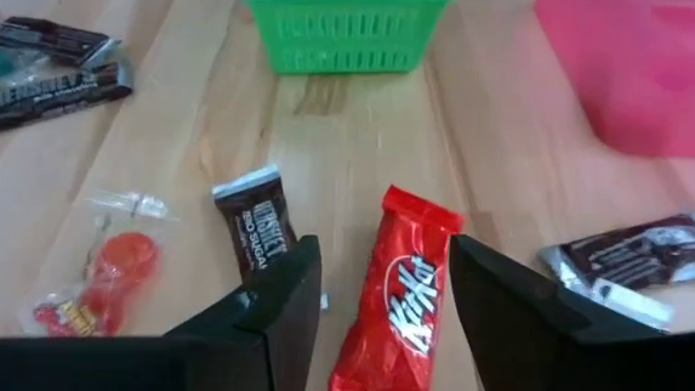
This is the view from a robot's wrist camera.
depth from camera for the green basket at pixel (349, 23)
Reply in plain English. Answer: It's 20.8 cm away.
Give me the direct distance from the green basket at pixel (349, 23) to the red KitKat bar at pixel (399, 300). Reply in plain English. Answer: Roughly 14.6 cm in a straight line.
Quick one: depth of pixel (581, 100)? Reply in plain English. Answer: I'd say 23.7 cm.
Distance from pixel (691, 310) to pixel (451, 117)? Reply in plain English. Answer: Close to 14.2 cm.
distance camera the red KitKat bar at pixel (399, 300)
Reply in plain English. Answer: Looks like 14.4 cm.
